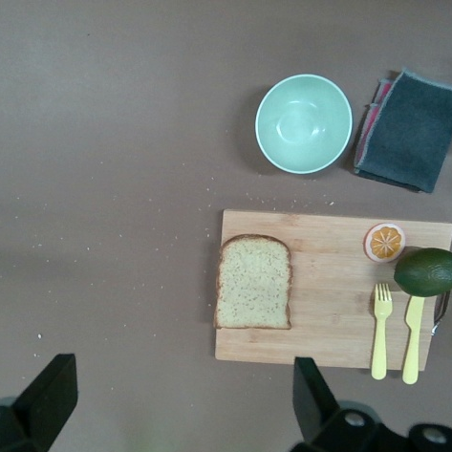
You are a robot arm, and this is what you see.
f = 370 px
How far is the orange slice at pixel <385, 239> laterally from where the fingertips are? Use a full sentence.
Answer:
Measured sideways from the fingers, the position of the orange slice at pixel <385, 239> is 10 inches right.
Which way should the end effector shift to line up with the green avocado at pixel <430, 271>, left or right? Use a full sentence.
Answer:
To line up with the green avocado at pixel <430, 271>, the gripper must shift right.
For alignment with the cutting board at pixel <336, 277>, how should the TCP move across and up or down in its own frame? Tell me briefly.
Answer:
Move 8 inches right and 2 inches down.
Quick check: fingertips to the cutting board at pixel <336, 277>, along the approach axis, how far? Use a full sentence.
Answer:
The approach-axis offset between the TCP and the cutting board at pixel <336, 277> is 15 inches.
